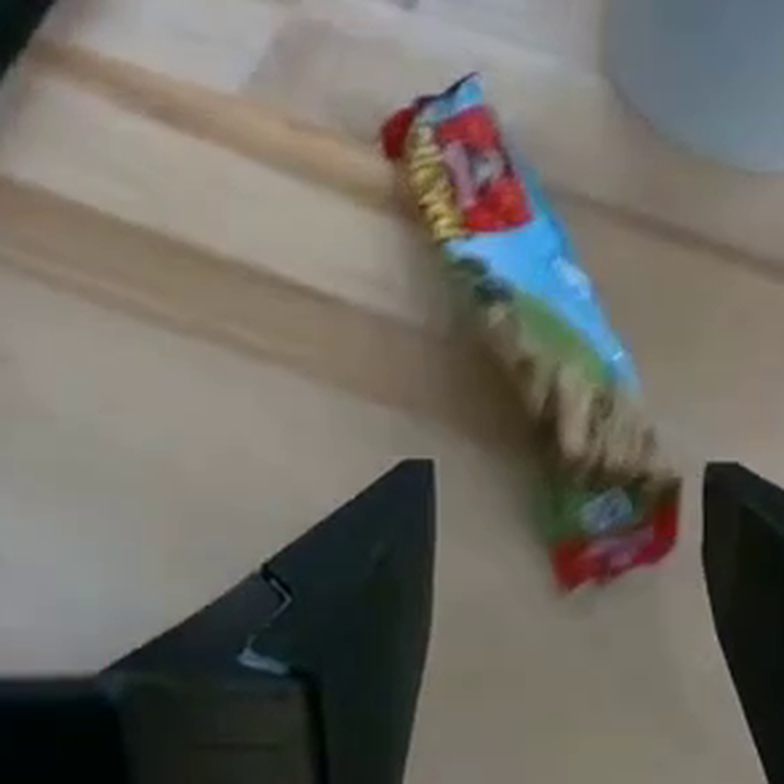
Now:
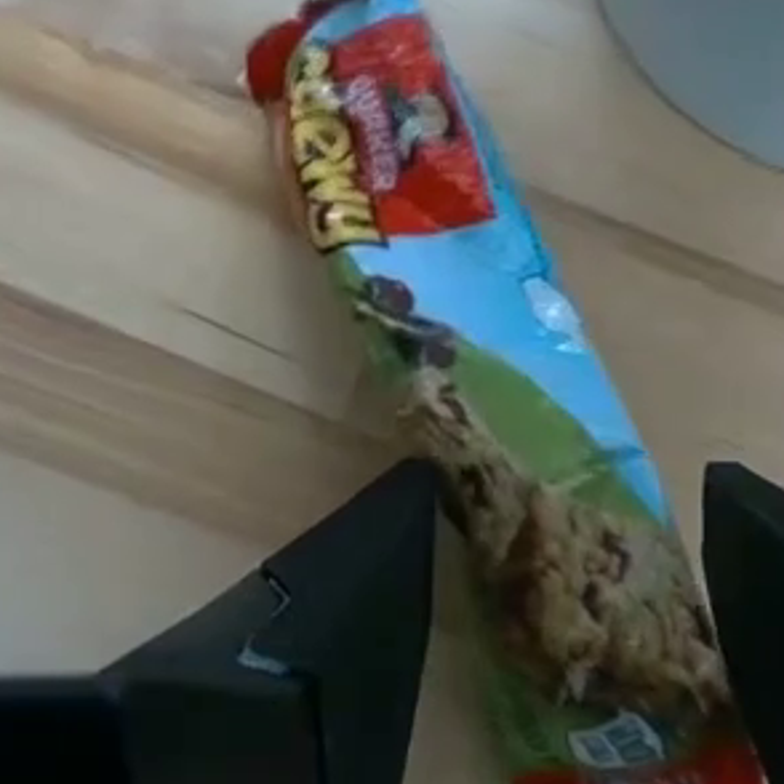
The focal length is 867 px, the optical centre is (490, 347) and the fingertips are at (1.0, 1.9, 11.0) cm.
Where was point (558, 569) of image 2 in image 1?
[572, 414]
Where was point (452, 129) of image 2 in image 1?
[507, 170]
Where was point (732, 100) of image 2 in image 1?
[691, 125]
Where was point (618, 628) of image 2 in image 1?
[606, 443]
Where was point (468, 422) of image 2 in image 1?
[520, 334]
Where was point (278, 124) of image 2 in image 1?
[403, 171]
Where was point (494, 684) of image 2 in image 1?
[542, 487]
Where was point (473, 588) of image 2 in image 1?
[525, 427]
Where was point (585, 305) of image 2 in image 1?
[592, 272]
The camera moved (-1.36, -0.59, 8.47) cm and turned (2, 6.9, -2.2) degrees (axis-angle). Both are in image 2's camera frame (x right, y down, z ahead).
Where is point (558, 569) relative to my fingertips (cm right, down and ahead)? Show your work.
Same point in image 1: (572, 414)
Lens distortion: small
Corrected for the turn = (572, 414) rotated by (-2, -6.9, 2.2) degrees = (464, 445)
Shift in y = 445 - 569 = -124 px
Pixels from centre = 445 - 347 = 98 px
Depth = (focal length × move down - pixels from centre × move ahead) / shift = (867 × (-0.59) - 98 × 8.47) / (-124) = (-511.53 - 830.06) / (-124) = -1341.59 / (-124) = 10.8 cm
Right of the camera = (x - centre x) × depth / focal length = (558 - 490) × 10.8 / 867 = 0.8 cm
Down from the camera = (y - centre y) × depth / focal length = (569 - 347) × 10.8 / 867 = 2.8 cm
From the fingertips = (right, down, depth) - fingertips = (0.8, 2.8, 10.8) - (1.0, 1.9, 11.0) = (-0.2, 0.9, -0.2) cm
Between the fingers? yes
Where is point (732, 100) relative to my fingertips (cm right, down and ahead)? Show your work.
Same point in image 1: (691, 125)
Lens distortion: small
Corrected for the turn = (691, 125) rotated by (-2, -6.9, 2.2) degrees = (590, 167)
Shift in x = 590 - 732 = -142 px
Pixels from centre = 590 - 490 = 100 px
Depth = (focal length × move right - pixels from centre × move ahead) / shift = (867 × (-1.36) - 100 × 8.47) / (-142) = (-1179.12 - 847) / (-142) = -2026.12 / (-142) = 14.3 cm
Right of the camera = (x - centre x) × depth / focal length = (732 - 490) × 14.3 / 867 = 4.0 cm
Down from the camera = (y - centre y) × depth / focal length = (100 - 347) × 14.3 / 867 = -4.1 cm
From the fingertips = (right, down, depth) - fingertips = (4.0, -4.1, 14.3) - (1.0, 1.9, 11.0) = (3.0, -6.0, 3.3) cm
Between the fingers? no
